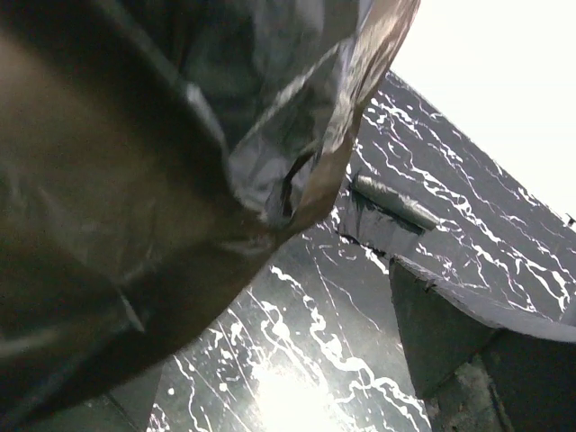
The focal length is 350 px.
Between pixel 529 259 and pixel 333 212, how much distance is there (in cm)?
29.1

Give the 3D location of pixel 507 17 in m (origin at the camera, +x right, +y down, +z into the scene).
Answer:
(0.306, -0.284, 0.488)

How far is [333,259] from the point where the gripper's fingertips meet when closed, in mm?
282

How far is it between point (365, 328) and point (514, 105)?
0.43 meters

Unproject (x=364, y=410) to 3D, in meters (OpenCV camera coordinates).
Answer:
(0.078, 0.200, 0.364)

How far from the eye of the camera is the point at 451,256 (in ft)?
1.51

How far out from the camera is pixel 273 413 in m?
0.34

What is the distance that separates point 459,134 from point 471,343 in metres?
0.55

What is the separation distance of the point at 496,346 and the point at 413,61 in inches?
25.03

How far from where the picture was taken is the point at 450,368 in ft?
0.30

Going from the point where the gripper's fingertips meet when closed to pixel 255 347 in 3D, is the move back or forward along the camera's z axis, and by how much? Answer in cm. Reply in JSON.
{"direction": "forward", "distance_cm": 21.6}

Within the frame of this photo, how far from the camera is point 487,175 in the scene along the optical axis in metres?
0.53

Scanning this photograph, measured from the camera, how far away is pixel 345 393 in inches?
14.43

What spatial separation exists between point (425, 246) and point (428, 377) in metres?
0.38

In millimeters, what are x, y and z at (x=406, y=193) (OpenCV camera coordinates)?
(162, -35, 486)

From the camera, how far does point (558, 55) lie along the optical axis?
0.47 metres

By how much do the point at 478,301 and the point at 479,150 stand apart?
1.757ft

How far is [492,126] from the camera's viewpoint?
0.58 m

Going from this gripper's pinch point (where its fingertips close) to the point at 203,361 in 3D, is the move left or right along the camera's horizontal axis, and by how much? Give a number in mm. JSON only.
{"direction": "left", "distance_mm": 84}

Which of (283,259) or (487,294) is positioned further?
(487,294)

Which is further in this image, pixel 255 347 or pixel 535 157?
pixel 535 157

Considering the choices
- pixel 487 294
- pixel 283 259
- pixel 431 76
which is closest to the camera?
pixel 283 259

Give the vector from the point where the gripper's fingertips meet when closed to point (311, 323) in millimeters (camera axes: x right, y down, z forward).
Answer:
(27, 96, 239)

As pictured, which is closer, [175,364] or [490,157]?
[175,364]

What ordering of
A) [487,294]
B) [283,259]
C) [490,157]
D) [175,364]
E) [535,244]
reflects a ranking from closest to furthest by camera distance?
[175,364], [283,259], [487,294], [535,244], [490,157]

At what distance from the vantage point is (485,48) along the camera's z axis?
52.7 centimetres

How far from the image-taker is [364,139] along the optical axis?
508 mm
